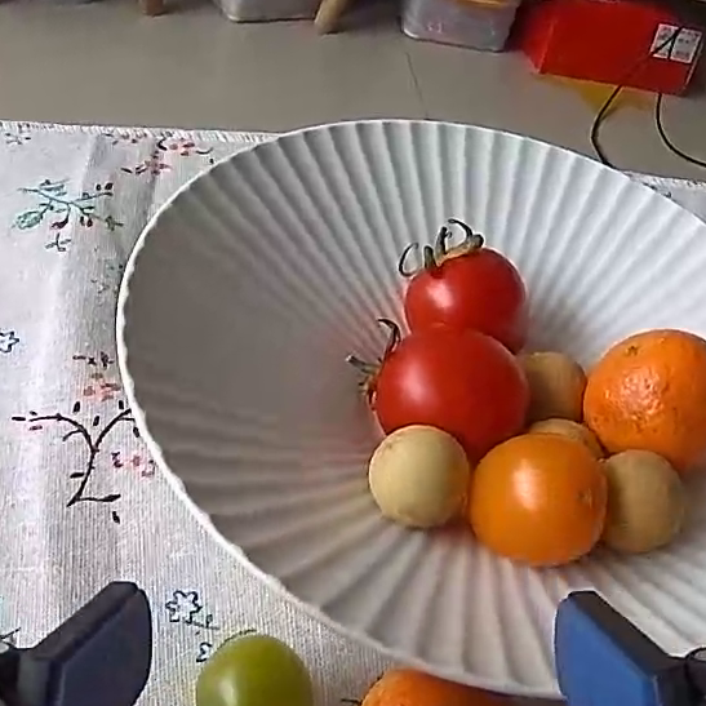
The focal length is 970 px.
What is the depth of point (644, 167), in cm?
108.2
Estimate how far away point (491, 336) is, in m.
0.269
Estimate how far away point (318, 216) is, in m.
0.293
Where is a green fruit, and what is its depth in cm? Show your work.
Position in the image: (252, 674)
Edge pixels: (195, 695), (315, 695)
Apparent size = 315 - 195 = 120 px
Real size ≈ 2.6 cm
Depth = focal length * real size / apparent size = 970 * 2.6 / 120 = 21.0 cm
